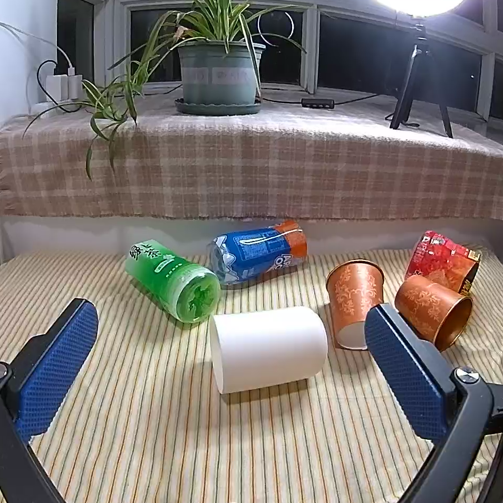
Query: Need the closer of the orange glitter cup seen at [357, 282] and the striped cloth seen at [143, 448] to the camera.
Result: the striped cloth
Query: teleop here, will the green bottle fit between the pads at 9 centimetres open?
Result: yep
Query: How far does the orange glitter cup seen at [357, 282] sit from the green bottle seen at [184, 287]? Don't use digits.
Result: nineteen centimetres
